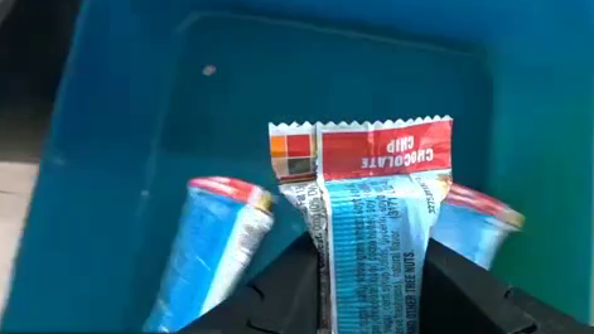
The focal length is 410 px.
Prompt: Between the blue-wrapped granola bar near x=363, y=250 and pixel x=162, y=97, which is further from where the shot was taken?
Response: pixel x=162, y=97

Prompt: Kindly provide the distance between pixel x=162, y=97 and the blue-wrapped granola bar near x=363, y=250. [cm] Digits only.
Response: 15.4

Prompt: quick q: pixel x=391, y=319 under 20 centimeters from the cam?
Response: Yes.

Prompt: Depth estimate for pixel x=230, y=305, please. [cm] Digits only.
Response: 6.6

